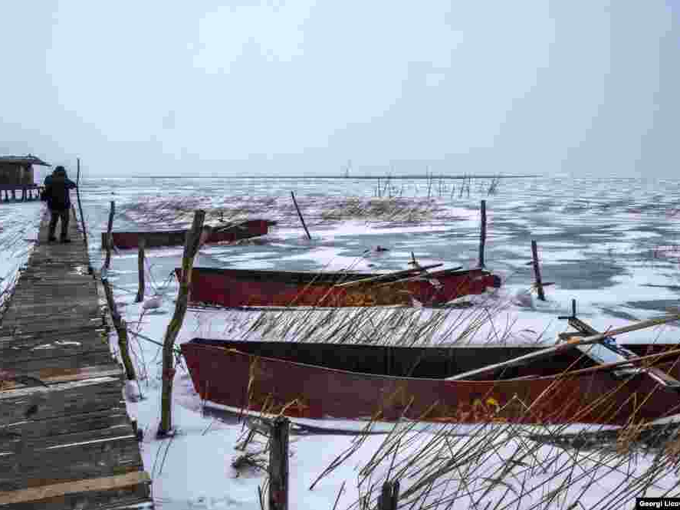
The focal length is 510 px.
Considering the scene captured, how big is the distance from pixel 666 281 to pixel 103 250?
13.9m

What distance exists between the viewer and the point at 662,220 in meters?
21.6

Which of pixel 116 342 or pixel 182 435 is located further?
pixel 116 342

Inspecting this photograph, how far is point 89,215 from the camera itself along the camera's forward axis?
966 inches

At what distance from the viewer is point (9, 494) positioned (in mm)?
2931

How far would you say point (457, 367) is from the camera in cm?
560

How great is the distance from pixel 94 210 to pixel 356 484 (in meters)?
27.2

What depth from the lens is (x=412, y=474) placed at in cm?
373

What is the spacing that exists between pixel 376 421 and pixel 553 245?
12.3 meters

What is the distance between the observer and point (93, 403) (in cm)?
409

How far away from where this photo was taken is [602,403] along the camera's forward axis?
15.4 feet

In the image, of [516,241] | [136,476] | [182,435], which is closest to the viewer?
[136,476]

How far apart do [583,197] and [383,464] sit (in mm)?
39209

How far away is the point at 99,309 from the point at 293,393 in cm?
358

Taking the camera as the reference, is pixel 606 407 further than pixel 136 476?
Yes

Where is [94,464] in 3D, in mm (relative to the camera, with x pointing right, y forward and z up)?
(-1594, 3265, -1359)

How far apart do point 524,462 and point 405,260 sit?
9052 millimetres

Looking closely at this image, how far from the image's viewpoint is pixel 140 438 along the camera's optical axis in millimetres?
3951

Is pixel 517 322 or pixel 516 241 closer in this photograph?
pixel 517 322

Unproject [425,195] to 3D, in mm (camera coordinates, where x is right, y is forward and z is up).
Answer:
(6716, 40766, 4736)

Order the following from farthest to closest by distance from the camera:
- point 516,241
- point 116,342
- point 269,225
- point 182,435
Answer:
point 269,225 > point 516,241 > point 116,342 > point 182,435

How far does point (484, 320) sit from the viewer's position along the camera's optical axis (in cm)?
674

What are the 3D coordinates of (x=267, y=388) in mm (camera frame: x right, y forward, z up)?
(-686, 4834, -1267)
